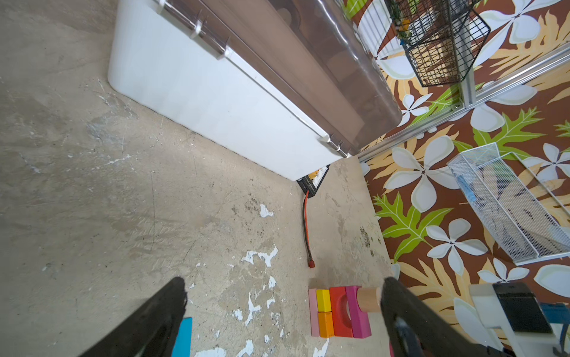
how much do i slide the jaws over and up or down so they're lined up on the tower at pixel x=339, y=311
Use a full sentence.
The lateral and vertical move bringing the gripper in line with the tower at pixel x=339, y=311 is 86 mm right and 218 mm down.

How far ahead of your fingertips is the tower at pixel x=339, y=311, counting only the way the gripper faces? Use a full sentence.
Counting only the direction the gripper points, the tower at pixel x=339, y=311 is ahead of the jaw tips by 122 mm.

